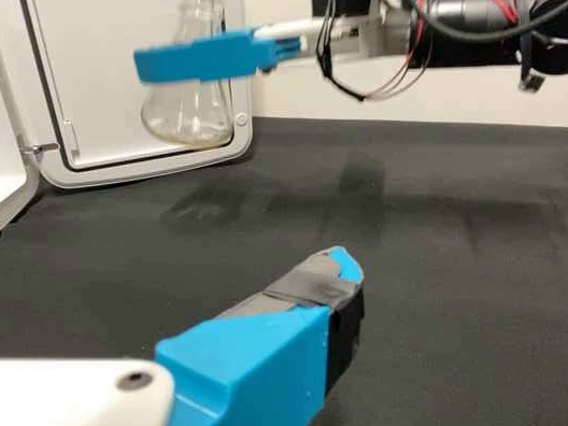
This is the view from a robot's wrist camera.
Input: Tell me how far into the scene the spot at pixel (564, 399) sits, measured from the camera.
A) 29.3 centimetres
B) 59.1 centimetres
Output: A
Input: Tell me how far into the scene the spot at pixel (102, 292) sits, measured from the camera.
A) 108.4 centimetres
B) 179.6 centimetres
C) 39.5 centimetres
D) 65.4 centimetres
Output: C
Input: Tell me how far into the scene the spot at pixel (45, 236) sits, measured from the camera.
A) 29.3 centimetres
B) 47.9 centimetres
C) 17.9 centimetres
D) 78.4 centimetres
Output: B
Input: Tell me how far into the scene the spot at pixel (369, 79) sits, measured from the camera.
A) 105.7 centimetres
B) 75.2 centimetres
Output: B
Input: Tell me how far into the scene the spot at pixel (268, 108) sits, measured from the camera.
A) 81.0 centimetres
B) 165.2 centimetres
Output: A
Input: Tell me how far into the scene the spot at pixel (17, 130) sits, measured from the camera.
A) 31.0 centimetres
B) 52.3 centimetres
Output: B
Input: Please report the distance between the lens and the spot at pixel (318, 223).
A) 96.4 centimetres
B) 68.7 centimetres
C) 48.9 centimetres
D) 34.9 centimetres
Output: C
